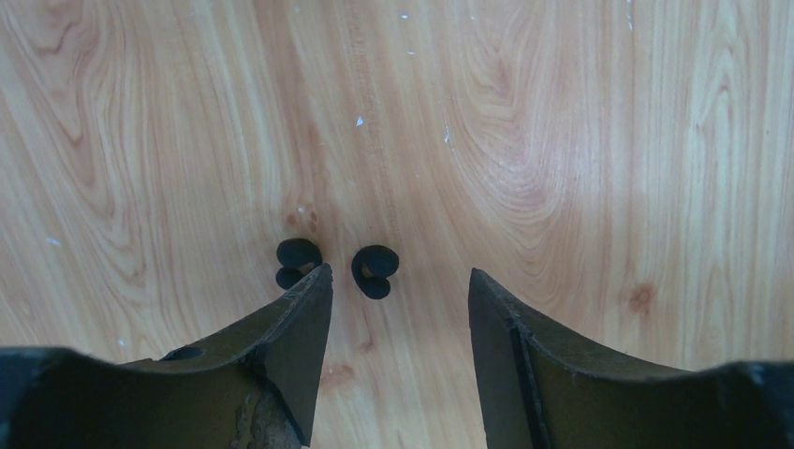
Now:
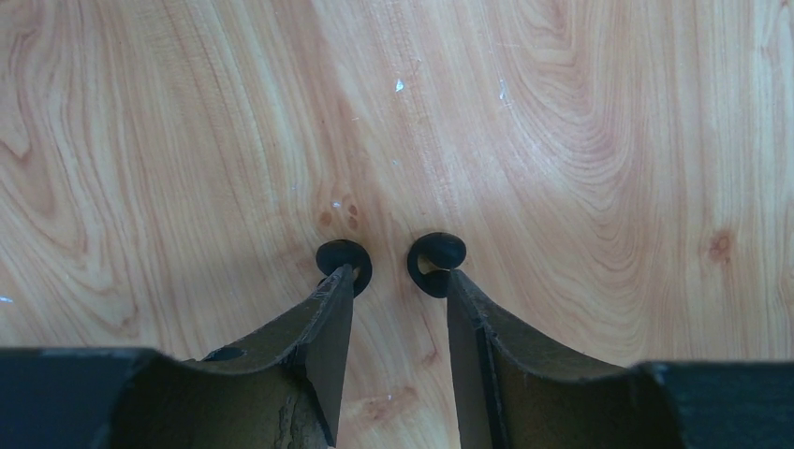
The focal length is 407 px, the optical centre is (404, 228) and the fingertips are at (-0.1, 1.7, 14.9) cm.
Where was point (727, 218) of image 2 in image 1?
[649, 274]
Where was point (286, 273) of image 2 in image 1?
[257, 257]
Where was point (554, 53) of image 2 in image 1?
[496, 109]
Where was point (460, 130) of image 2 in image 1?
[407, 164]
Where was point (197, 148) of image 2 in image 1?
[198, 150]
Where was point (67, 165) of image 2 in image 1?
[105, 151]
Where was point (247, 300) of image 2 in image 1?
[225, 273]
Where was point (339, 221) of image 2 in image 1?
[301, 223]
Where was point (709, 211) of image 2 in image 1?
[632, 266]
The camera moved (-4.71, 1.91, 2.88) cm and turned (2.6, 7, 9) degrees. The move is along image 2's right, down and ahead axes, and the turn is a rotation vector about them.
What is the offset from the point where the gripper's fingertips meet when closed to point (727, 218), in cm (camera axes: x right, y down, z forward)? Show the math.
Same point in image 1: (649, 274)
Lens distortion: small
Without the rotation = (649, 274) rotated by (-2.6, -7, -9) degrees = (592, 256)
Parallax in x = 592 - 727 = -135 px
Pixels from centre = 592 - 404 = 188 px
Depth = (focal length * move right - pixels from centre * move ahead) / parallax = (407 * (-4.71) - 188 * 2.88) / (-135) = (-1916.97 - 541.44) / (-135) = -2458.41 / (-135) = 18.2 cm
Right of the camera ≈ 14.7 cm
Down from the camera ≈ -0.5 cm
Offset = (right, down, depth) - fingertips = (14.7, -0.5, 18.2) - (-0.1, 1.7, 14.9) = (14.8, -2.2, 3.3) cm
Would the fingertips close on that exact spot? no
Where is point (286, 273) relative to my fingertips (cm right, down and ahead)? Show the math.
Same point in image 1: (257, 257)
Lens distortion: small
Without the rotation = (257, 257) rotated by (-2.6, -7, -9) degrees = (205, 306)
Parallax in x = 205 - 286 = -81 px
Pixels from centre = 205 - 404 = -199 px
Depth = (focal length * move right - pixels from centre * move ahead) / parallax = (407 * (-4.71) - (-199) * 2.88) / (-81) = (-1916.97 - (-573.12)) / (-81) = -1343.85 / (-81) = 16.6 cm
Right of the camera = (x - centre x) * depth / focal length = (286 - 404) * 16.6 / 407 = -4.8 cm
Down from the camera = (y - centre y) * depth / focal length = (273 - 228) * 16.6 / 407 = 1.8 cm
Offset = (right, down, depth) - fingertips = (-4.8, 1.8, 16.6) - (-0.1, 1.7, 14.9) = (-4.7, 0.1, 1.7) cm
Would the fingertips close on that exact spot? maybe
